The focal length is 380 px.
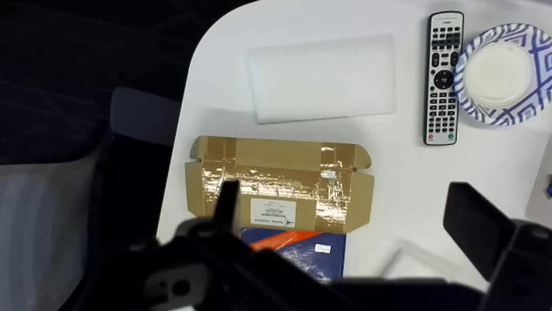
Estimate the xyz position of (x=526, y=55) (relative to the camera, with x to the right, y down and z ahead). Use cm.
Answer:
(38.2, -15.3, 58.6)

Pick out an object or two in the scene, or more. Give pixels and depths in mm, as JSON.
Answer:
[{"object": "remote control", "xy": [441, 78], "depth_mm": 592}, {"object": "patterned bowl", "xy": [508, 74], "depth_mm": 597}]

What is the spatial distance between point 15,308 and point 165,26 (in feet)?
3.175

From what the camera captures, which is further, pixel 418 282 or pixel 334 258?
pixel 334 258

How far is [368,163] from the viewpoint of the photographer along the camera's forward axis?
2.017 ft

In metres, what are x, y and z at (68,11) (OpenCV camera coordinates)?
(-0.745, -0.519, 1.354)

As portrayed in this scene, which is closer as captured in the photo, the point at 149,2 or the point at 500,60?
the point at 500,60

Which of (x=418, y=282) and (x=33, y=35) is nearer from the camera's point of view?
(x=418, y=282)

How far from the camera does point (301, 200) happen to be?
61.3cm

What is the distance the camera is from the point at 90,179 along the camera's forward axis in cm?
101.6

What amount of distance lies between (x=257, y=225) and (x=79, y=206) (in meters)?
0.596

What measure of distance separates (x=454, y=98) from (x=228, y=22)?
0.379 metres

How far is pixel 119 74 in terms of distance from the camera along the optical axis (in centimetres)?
139.5

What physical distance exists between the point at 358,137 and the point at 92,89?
3.779ft

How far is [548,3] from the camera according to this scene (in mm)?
571

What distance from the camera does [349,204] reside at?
2.002 ft

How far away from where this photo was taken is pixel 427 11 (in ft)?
1.929

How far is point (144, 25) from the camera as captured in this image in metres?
1.346
